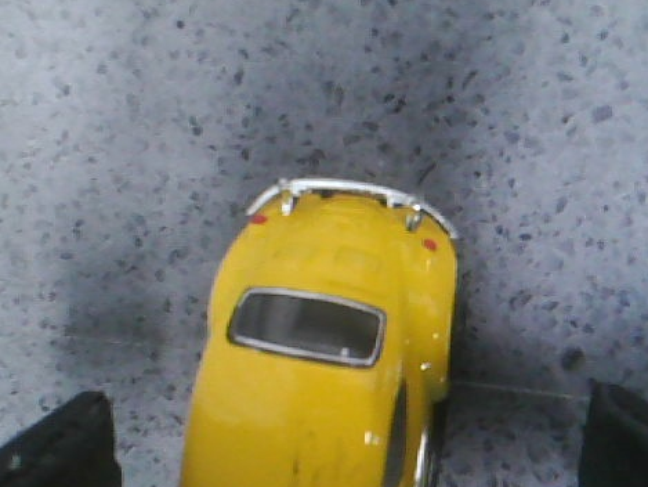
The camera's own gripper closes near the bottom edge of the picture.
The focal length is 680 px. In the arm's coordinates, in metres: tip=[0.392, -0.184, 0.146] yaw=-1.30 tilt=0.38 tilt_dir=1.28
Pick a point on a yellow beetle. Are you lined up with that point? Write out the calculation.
Yellow beetle: at (315, 443)
Where the gripper would land: (341, 470)
Offset right in the picture ~ 0.001 m
Offset up in the picture ~ 0.011 m
Picture right, in the arm's axes = (cos(yaw), sin(yaw)) = (cos(-1.30), sin(-1.30)) = (0.267, -0.964)
Picture up, in the arm's axes = (-sin(yaw), cos(yaw)) = (0.964, 0.267)
Move = offset right * picture right + offset up * picture up = 0.001 * (0.267, -0.964) + 0.011 * (0.964, 0.267) = (0.011, 0.002) m
New position = tip + move = (0.392, -0.184) + (0.011, 0.002) = (0.403, -0.182) m
Length of the move = sqrt(0.011**2 + 0.002**2) = 0.011 m
Lined up (within 0.02 m)? 0.011 < 0.02, so yes
